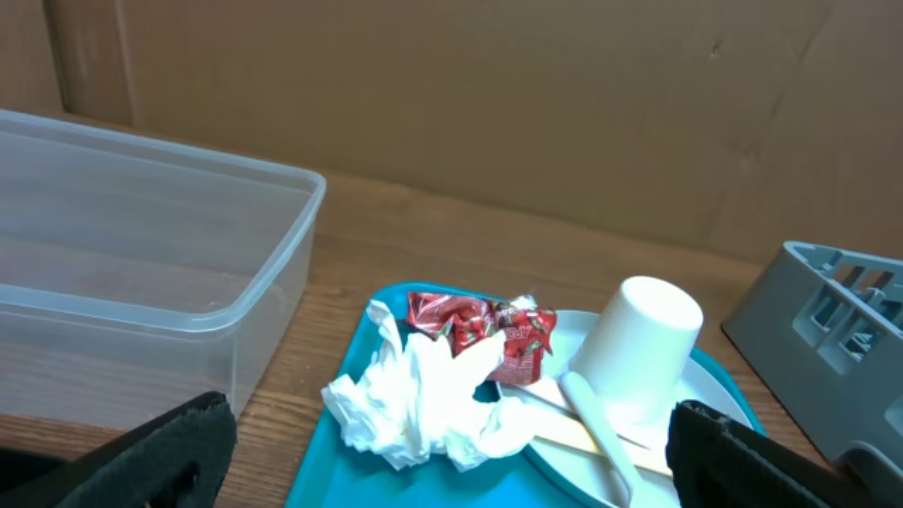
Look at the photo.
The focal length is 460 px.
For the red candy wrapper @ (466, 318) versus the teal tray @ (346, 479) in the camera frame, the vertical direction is up.
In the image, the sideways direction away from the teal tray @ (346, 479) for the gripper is right.
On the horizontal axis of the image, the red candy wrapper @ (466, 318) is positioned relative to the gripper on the right.
